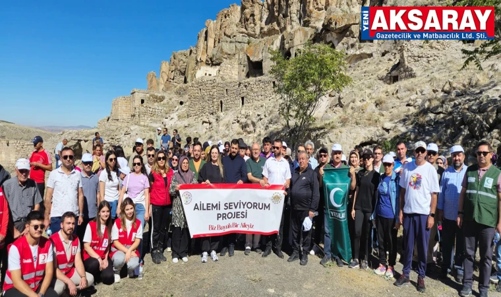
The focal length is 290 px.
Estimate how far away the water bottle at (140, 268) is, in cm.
519.5
